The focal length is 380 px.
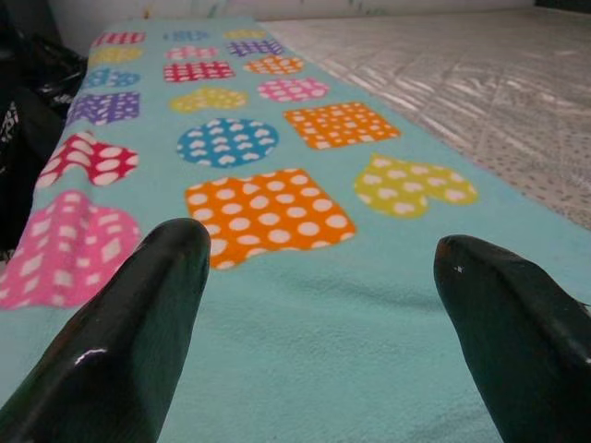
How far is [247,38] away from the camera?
1006 millimetres

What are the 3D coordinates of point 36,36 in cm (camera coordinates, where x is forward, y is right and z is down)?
(85.5, -60.4, -42.1)

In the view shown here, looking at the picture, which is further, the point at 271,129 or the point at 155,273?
the point at 271,129

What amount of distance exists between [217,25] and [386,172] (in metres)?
0.954

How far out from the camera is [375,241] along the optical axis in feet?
1.086

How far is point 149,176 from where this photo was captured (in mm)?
419

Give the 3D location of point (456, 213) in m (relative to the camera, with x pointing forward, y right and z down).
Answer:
(0.366, 0.153, -0.006)

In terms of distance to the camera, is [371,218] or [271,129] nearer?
[371,218]

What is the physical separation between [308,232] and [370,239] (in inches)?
2.19

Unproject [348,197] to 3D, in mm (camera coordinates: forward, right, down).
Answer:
(387, 50, -23)

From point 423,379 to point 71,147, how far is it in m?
0.451

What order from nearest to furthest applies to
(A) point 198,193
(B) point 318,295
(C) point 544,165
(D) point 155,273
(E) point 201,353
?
1. (D) point 155,273
2. (E) point 201,353
3. (B) point 318,295
4. (A) point 198,193
5. (C) point 544,165

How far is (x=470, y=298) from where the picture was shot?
0.084 meters

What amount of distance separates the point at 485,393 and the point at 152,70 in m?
0.830

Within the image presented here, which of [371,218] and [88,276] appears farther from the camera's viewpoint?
[371,218]

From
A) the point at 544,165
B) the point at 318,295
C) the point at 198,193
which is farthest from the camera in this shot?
the point at 544,165

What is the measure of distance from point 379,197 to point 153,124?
1.150ft

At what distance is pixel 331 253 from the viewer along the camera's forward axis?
0.317 m

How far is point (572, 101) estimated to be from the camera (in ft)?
2.135

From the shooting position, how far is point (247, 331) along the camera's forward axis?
25.3 centimetres

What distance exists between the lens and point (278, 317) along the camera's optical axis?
262 mm

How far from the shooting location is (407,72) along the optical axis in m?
0.790

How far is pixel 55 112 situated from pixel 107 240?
0.659 metres
